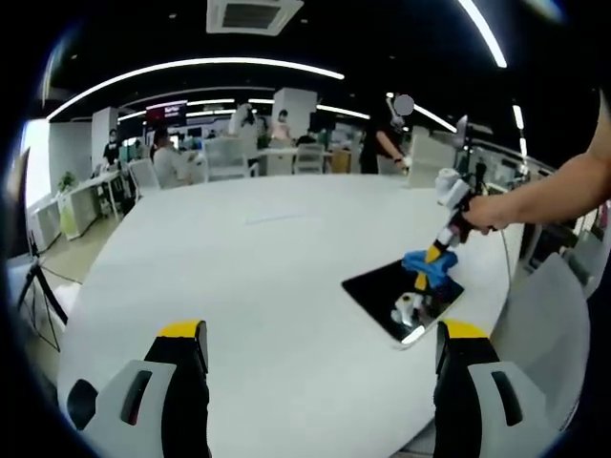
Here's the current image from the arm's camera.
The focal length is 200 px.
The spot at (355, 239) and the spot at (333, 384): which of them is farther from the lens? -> The spot at (355, 239).
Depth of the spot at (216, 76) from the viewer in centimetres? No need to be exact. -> Around 334 cm.
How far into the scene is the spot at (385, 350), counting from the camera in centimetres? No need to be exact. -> Around 23 cm.
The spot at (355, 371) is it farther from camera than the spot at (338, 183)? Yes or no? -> No.
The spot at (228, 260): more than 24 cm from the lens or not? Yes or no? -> Yes.
